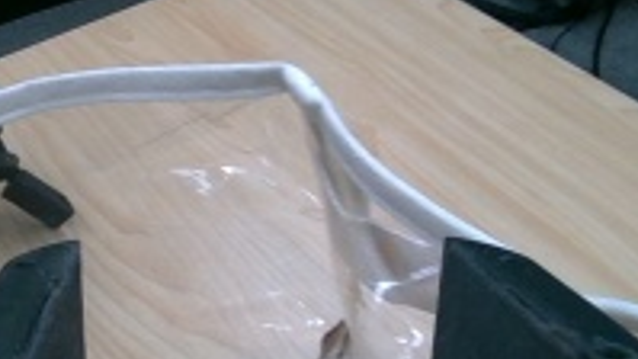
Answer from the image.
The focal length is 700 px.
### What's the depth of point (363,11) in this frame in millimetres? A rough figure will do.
586 mm

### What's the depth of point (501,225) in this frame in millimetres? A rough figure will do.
435 mm

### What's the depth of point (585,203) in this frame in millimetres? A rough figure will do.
454 mm

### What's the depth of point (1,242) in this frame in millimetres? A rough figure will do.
392 mm

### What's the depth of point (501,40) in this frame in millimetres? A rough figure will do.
570 mm

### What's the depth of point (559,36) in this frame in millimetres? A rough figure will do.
1725 mm

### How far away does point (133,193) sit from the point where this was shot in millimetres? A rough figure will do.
428 mm

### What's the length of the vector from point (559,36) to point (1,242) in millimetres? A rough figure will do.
1556 mm

